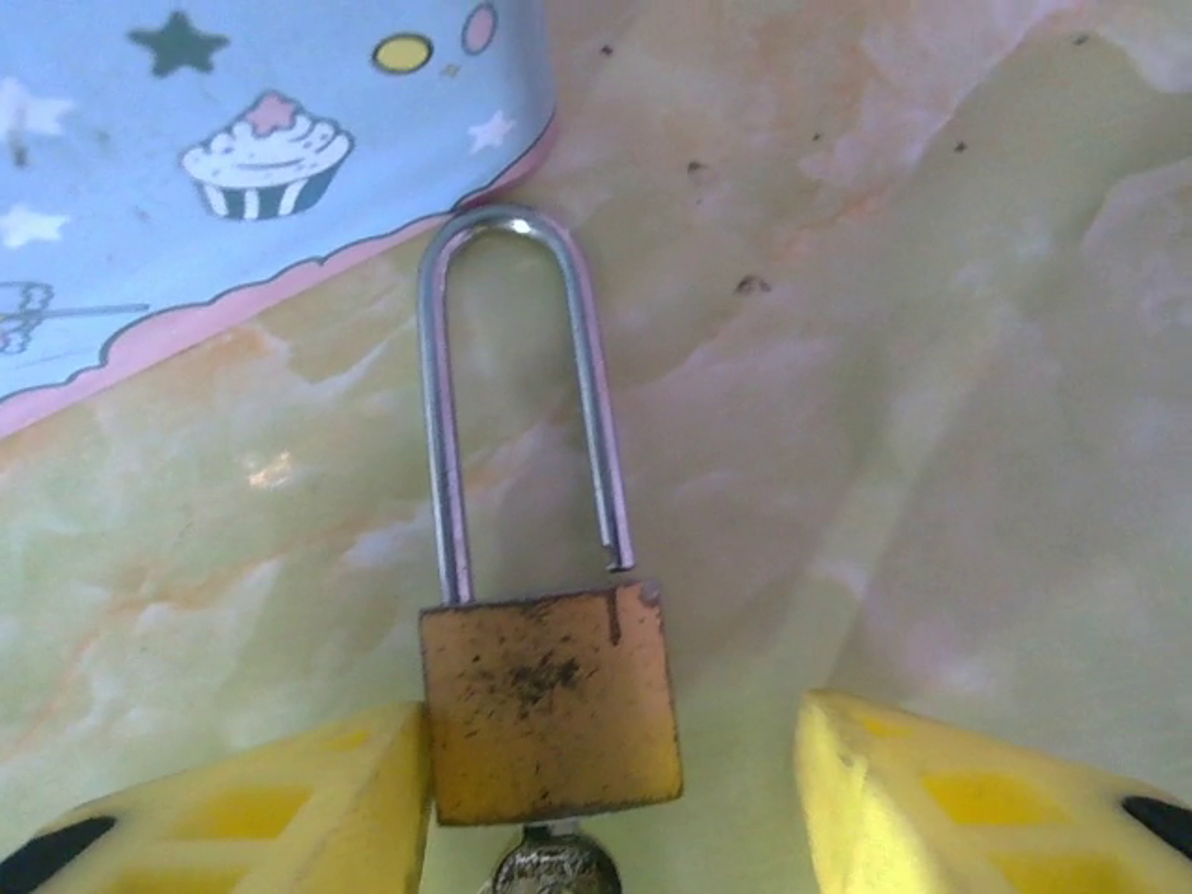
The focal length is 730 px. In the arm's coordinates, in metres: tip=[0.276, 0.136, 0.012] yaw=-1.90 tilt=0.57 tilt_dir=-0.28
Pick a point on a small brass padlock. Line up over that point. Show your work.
Small brass padlock: pixel (546, 699)
Where the gripper would land: (615, 732)
Offset right in the image: about -0.007 m
Offset up in the image: about 0.006 m
Image right, in the arm's axes = (cos(yaw), sin(yaw)) = (cos(-1.90), sin(-1.90)) = (-0.323, -0.946)
Image up, in the arm's axes = (-sin(yaw), cos(yaw)) = (0.946, -0.323)
Move = offset right * image right + offset up * image up = -0.007 * (-0.323, -0.946) + 0.006 * (0.946, -0.323) = (0.008, 0.005) m
New position = tip + move = (0.276, 0.136) + (0.008, 0.005) = (0.284, 0.141) m
Distance to move = sqrt(0.008^2 + 0.005^2) = 0.009 m
Lined up before the move (within 0.02 m)? 0.009 < 0.02, so yes
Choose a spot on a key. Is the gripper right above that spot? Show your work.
Key: pixel (555, 866)
Where the gripper would land: (615, 732)
Offset right in the image: about -0.007 m
Offset up in the image: about -0.015 m
Image right, in the arm's axes = (cos(yaw), sin(yaw)) = (cos(-1.90), sin(-1.90)) = (-0.323, -0.946)
Image up, in the arm's axes = (-sin(yaw), cos(yaw)) = (0.946, -0.323)
Move = offset right * image right + offset up * image up = -0.007 * (-0.323, -0.946) + (-0.015) * (0.946, -0.323) = (-0.012, 0.011) m
New position = tip + move = (0.276, 0.136) + (-0.012, 0.011) = (0.264, 0.147) m
Distance to move = sqrt((-0.012)^2 + 0.011^2) = 0.016 m
Lined up (within 0.02 m)? 0.016 < 0.02, so yes
